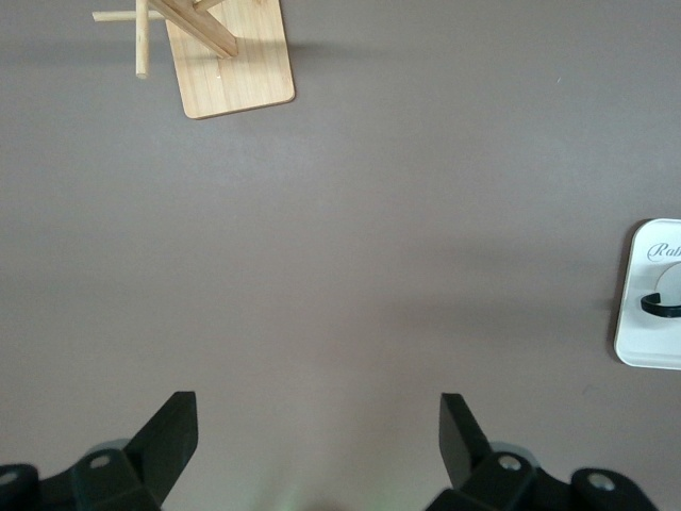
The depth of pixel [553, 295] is 0.610 metres.
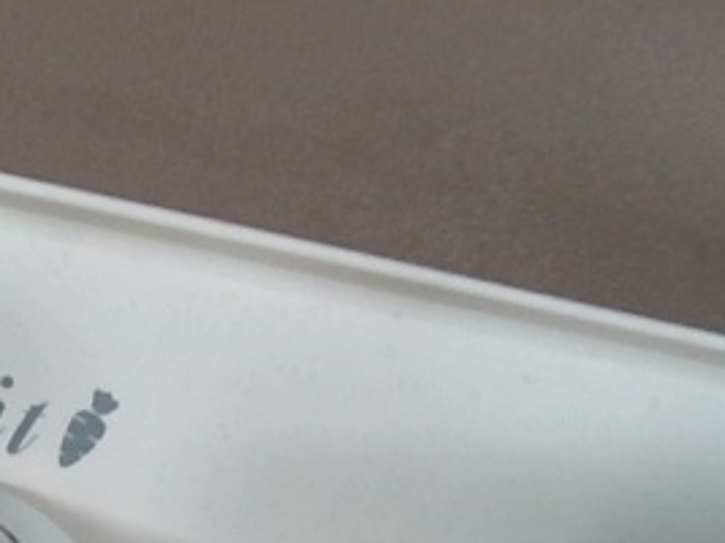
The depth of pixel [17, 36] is 0.202 metres.
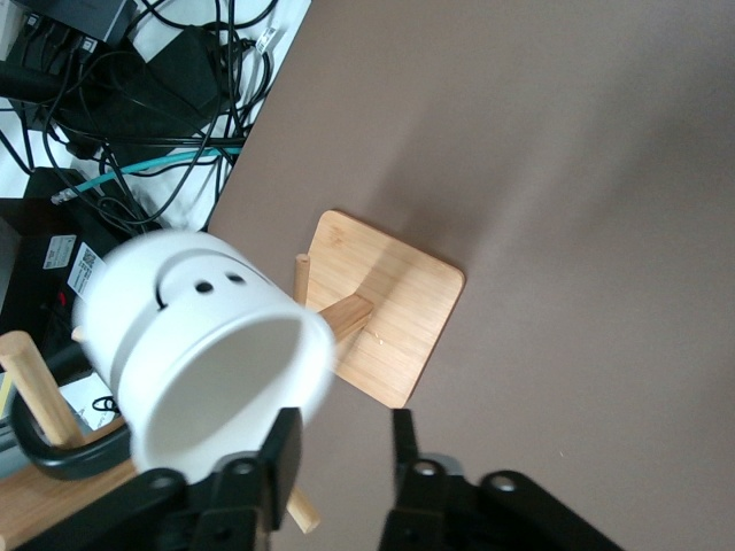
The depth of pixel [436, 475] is 0.115 metres.
